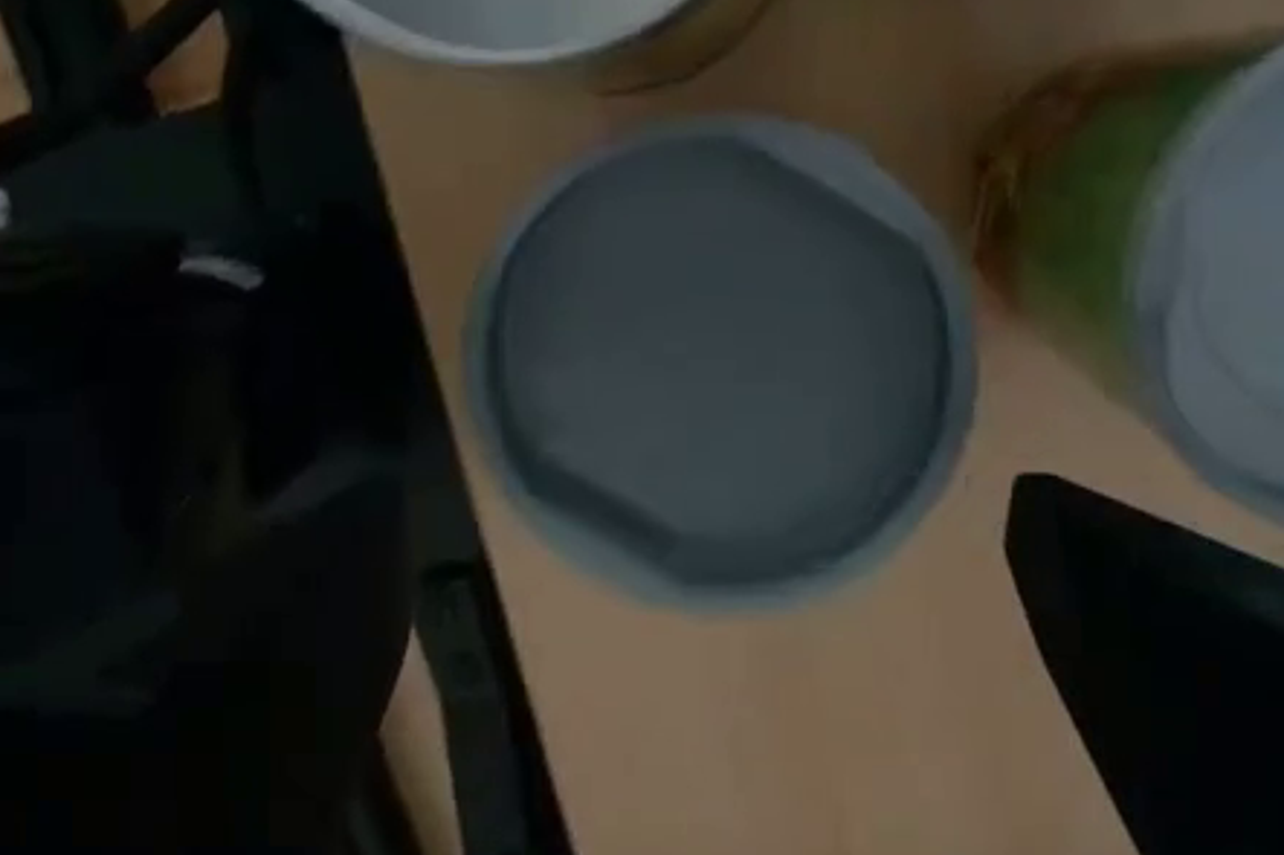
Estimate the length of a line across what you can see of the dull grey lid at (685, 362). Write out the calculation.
True span ≈ 6.8 cm
Edges: (470, 362), (972, 362)
Span in the image = 972 - 470 = 502 px
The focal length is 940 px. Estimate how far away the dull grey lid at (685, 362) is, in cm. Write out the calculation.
Distance from the camera = focal length * true span / span in the image = 940 * 6.8 / 502 = 12.7 cm
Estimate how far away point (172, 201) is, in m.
0.23
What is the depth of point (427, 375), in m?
0.23
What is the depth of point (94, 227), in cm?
23.3
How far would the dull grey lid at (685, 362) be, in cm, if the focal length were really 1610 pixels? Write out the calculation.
Distance from the camera = focal length * true span / span in the image = 1610 * 6.8 / 502 = 21.8 cm
